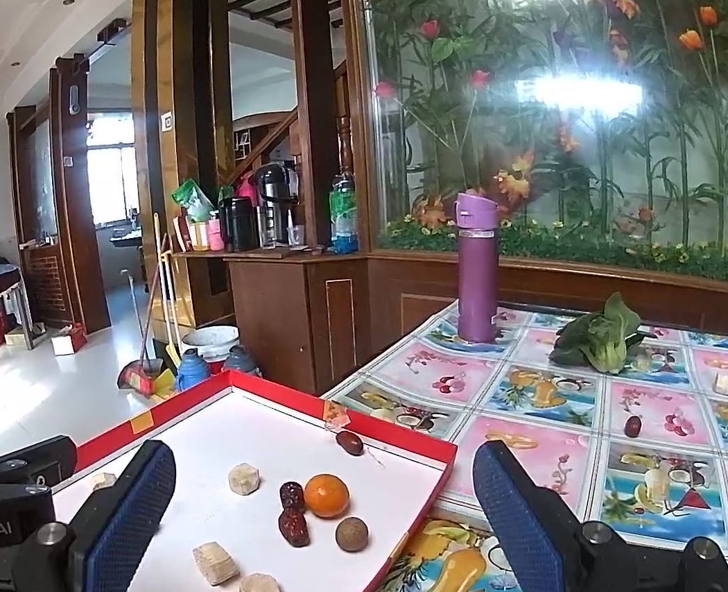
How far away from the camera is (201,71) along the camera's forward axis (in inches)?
78.01

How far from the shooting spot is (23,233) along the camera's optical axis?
353.5 centimetres

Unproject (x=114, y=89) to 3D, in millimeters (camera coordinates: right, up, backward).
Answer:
(-2900, 2559, -4047)

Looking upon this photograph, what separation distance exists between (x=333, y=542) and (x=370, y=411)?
0.640ft

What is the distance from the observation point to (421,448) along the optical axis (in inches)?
13.79

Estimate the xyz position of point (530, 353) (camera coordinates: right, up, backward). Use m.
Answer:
(0.247, -0.081, -0.593)

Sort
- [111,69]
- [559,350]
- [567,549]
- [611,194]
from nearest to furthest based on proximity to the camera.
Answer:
[567,549], [559,350], [611,194], [111,69]

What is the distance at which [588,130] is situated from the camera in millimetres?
1240

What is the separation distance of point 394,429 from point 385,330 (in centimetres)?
133.9

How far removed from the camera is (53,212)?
10.423 feet

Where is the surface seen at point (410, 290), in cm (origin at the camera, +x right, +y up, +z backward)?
(17.3, 2.2, -160.2)

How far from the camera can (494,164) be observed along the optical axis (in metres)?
1.419

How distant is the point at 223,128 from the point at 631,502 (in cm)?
239.2

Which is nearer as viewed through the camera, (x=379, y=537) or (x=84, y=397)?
(x=379, y=537)

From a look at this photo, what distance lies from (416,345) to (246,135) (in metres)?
5.535

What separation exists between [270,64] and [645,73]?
4.607 m

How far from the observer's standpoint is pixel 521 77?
4.236 ft

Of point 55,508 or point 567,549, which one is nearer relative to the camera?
point 567,549

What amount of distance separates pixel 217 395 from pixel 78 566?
1.312 feet

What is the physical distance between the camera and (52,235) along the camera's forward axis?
10.729 feet

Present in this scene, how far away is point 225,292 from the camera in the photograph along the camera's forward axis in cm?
226.0

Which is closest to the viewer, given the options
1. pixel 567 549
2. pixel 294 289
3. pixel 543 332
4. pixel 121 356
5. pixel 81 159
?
pixel 567 549

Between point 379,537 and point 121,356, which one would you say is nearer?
point 379,537
